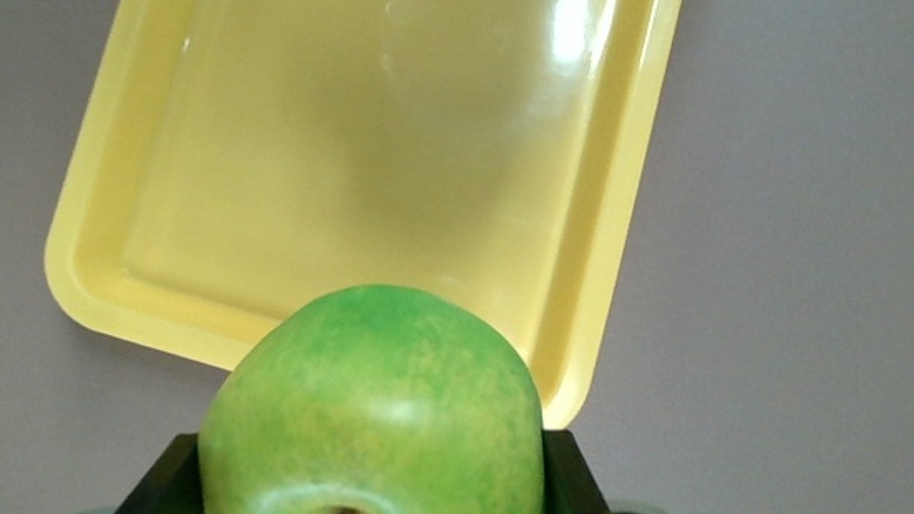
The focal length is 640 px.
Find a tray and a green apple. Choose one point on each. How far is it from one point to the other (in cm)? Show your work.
Tray: at (385, 57), depth ≈ 32.9 cm
Green apple: at (370, 445), depth ≈ 12.3 cm
Difference in the image plane ≈ 12.6 cm
Depth difference = 32.9 − 12.3 = 20.6 cm
Total distance = √(difference in the image plane² + depth difference²) = √(12.6² + 20.6²) = 24.1 cm
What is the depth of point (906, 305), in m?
0.305
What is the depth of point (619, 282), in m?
0.315
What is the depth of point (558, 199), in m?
0.318
